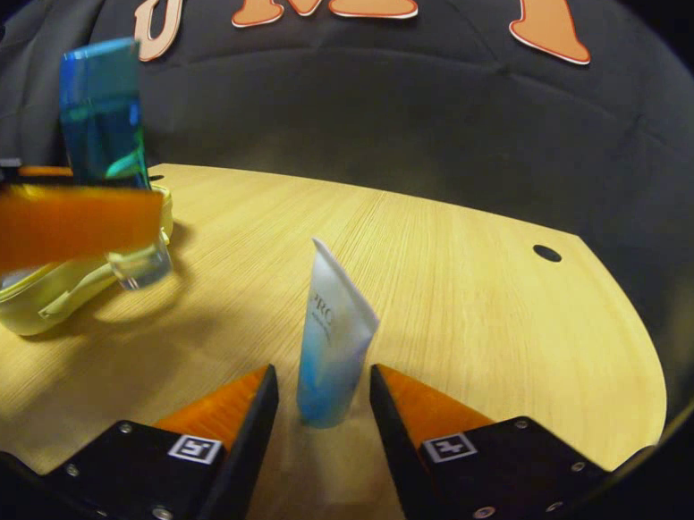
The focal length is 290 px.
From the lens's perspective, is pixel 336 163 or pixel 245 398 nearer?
pixel 245 398

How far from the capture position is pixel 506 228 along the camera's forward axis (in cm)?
44.3

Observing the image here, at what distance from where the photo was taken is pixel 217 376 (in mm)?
174

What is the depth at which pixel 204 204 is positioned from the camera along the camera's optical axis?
0.44 metres

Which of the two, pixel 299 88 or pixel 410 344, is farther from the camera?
pixel 299 88

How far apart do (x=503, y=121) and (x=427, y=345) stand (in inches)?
15.93

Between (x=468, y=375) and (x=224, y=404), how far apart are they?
17.8cm

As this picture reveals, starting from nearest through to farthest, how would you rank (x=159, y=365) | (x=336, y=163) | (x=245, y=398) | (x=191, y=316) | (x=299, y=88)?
(x=245, y=398)
(x=159, y=365)
(x=191, y=316)
(x=299, y=88)
(x=336, y=163)

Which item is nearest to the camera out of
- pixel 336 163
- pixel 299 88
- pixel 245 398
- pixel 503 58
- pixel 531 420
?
pixel 531 420

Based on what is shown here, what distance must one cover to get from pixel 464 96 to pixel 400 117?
119mm

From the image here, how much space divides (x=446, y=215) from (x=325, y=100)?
1.021 feet

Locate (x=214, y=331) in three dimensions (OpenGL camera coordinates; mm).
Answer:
(-107, -68, -212)

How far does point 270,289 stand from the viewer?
273 mm

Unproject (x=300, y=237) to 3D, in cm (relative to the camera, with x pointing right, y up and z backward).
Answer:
(-6.0, 3.3, -37.0)

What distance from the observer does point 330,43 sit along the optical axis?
35.2 centimetres

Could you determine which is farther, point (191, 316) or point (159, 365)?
point (191, 316)

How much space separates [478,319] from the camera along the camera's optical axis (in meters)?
0.26

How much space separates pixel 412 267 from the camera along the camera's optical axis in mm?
326

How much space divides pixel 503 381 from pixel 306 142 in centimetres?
52.6

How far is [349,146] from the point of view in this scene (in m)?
0.49

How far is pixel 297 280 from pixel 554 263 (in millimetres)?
372

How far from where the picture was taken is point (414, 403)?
11.1 cm

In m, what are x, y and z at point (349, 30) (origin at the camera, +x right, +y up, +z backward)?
(0.016, 0.424, -0.328)
